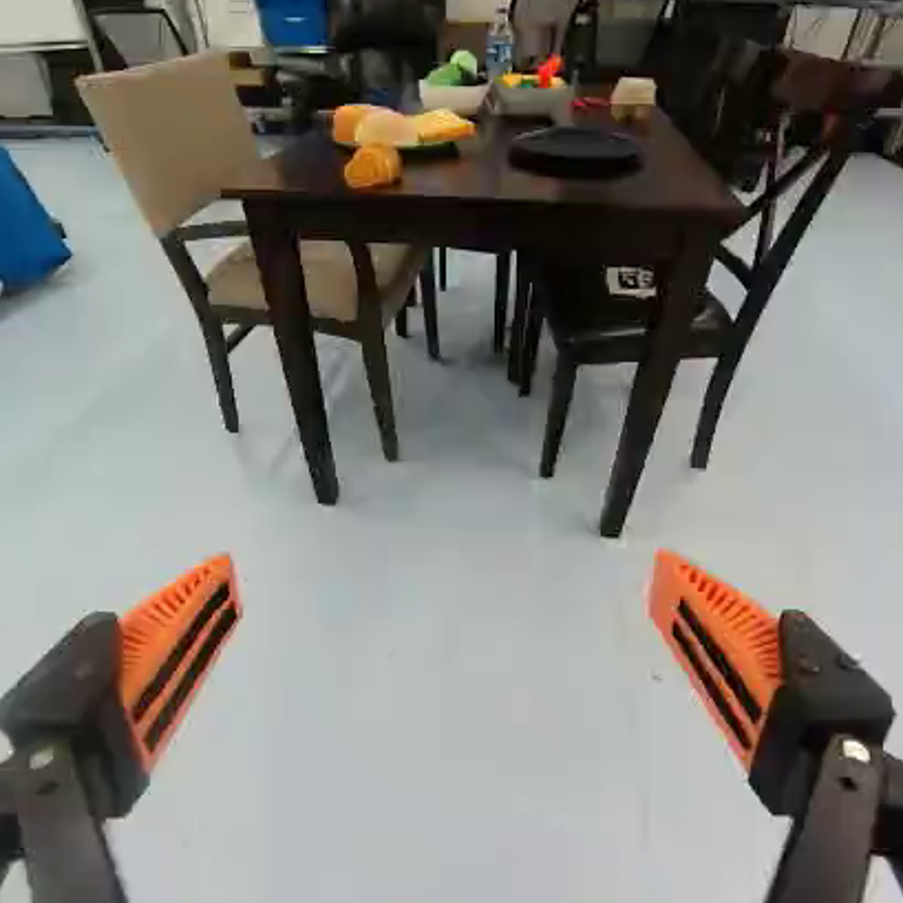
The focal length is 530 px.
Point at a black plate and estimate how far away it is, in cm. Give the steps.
Position in the image: (575, 151)
Opposite edges: (508, 153), (641, 153)
Apparent span = 641 - 508 = 133 px
Physical span ~ 23.5 cm
Depth = focal length * physical span / apparent span = 530 * 23.5 / 133 = 93.6 cm
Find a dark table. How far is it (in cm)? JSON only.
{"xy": [480, 182], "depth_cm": 84.8}
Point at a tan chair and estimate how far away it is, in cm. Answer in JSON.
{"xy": [177, 133], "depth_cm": 108.4}
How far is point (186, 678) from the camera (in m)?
0.14
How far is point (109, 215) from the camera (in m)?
2.94
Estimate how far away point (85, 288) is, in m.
2.24
